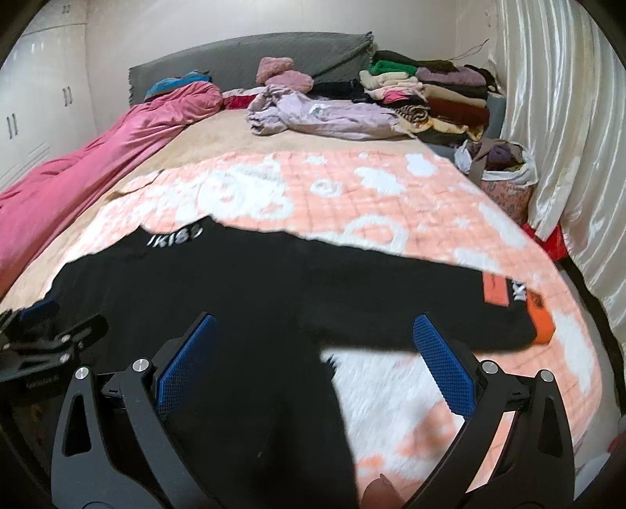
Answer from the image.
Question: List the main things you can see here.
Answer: There is a bed with a headboard, a patterned blanket, a spread-out top, piles of folded clothes, a pink cloth, a bag of items, curtains, cupboards and gripper jaws.

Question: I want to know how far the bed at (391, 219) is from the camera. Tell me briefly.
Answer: Depth: 37.3 cm.

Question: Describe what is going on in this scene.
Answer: A long-sleeved black top is spread out on a bed, with black gripper jaws with blue pads reaching in from the bottom of the view. Piles of folded clothes sit toward the head of the bed, and a pink cloth is draped along the left side. White cupboards stand on the left and shiny pale curtains hang on the right.

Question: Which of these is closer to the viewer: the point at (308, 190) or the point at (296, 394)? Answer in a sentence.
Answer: The point at (296, 394) sits closer.

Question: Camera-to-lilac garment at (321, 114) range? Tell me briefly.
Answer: 85.8 cm, roughly.

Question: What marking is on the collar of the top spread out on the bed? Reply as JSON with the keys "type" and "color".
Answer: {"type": "lettering", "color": "white"}

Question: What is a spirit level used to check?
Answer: Whether a surface is level or plumb

